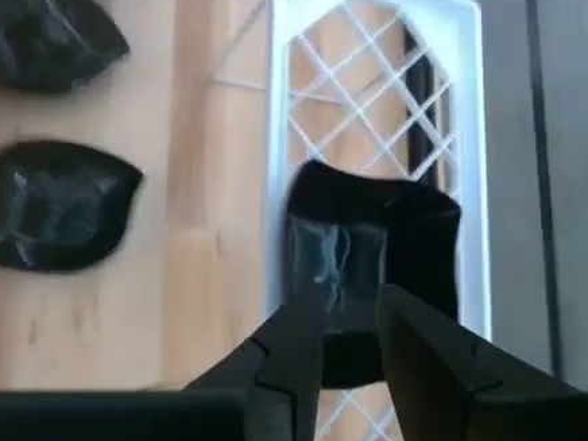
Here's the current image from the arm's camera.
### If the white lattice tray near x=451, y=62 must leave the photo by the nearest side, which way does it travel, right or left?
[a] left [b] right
[b]

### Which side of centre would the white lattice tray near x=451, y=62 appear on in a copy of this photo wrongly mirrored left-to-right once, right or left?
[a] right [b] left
[b]

